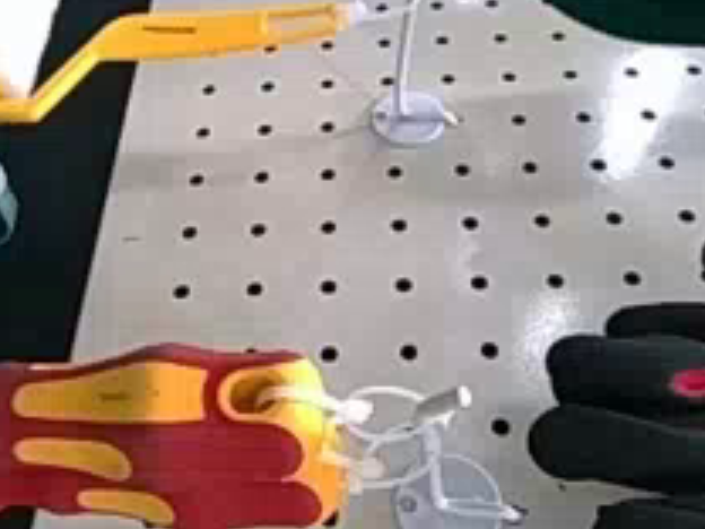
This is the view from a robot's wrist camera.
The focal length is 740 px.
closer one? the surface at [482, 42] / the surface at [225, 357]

The surface at [225, 357].

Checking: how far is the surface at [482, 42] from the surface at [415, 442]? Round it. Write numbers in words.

Twenty-one centimetres.

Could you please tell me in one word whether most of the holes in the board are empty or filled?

Empty

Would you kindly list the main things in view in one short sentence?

There is a pale pegboard with white hooks, a red and yellow handled object, a yellow object, and black finger-like shapes.

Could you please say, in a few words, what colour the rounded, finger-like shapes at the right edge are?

Mostly black

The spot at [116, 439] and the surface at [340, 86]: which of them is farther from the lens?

The surface at [340, 86].

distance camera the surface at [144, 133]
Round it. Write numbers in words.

Thirty-four centimetres.

